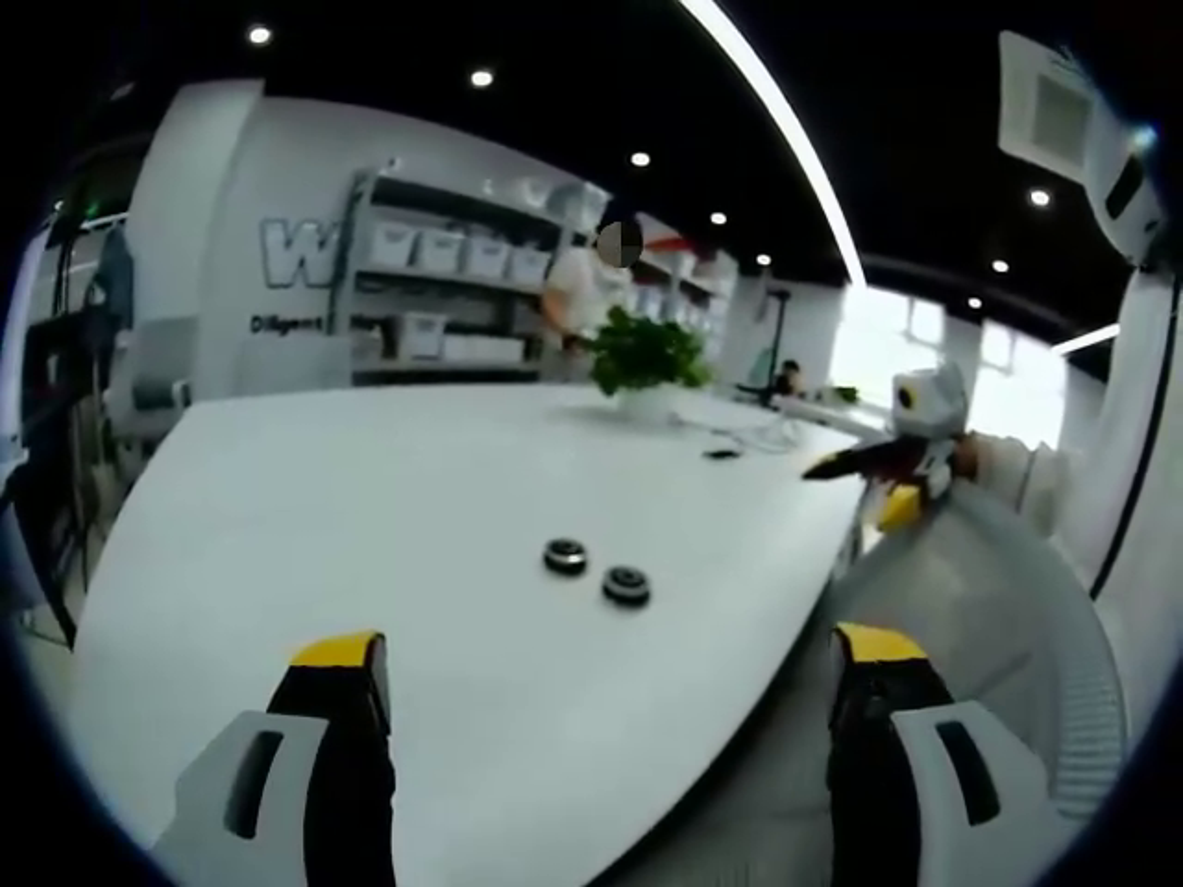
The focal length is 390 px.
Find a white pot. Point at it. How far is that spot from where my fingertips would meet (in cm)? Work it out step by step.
Where the fingertips would meet: pixel (612, 637), depth ≈ 11.6 cm
White pot: pixel (642, 405), depth ≈ 102.9 cm
Forward = object depth - fingertip depth = 102.9 - 11.6 = 91.3 cm
Right of the fingertips ≈ 10.3 cm
Down from the fingertips ≈ -18.4 cm
Straight-line distance = √(forward² + right² + down²) = √(91.3² + 10.3² + (-18.4)²) = 93.7 cm
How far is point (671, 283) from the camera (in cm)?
356.6
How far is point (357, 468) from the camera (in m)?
0.485
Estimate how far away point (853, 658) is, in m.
0.075
